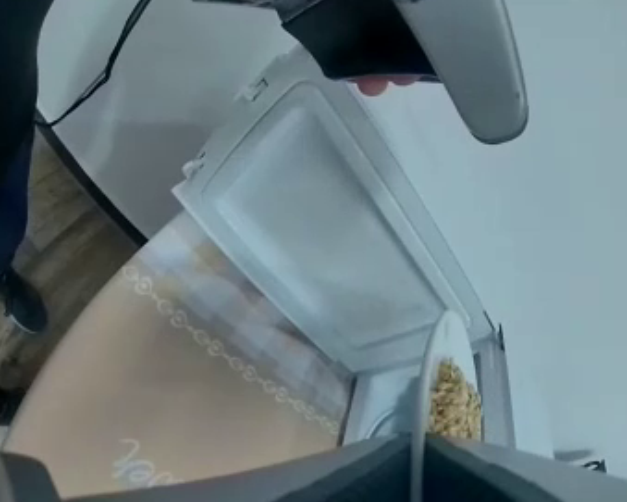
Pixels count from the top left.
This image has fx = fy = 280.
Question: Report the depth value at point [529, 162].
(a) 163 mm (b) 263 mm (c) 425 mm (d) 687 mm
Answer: c

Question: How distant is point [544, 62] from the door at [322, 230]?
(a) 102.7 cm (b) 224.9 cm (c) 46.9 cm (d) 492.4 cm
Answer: c

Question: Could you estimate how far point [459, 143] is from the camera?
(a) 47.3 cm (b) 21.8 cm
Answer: a

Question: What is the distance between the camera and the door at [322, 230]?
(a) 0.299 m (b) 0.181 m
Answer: a

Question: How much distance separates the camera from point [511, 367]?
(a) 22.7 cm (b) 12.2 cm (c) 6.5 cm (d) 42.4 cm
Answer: a

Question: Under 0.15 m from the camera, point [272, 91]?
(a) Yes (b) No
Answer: b

